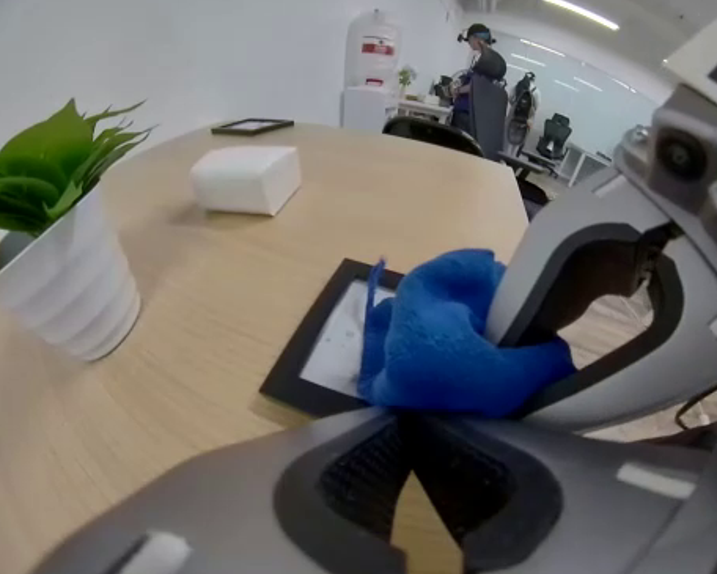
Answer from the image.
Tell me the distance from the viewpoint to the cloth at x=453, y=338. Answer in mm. 73
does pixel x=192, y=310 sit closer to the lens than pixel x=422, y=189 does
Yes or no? yes
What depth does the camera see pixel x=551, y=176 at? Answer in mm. 2937
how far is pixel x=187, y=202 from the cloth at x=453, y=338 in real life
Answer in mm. 364
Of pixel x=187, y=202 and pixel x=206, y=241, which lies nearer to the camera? pixel x=206, y=241
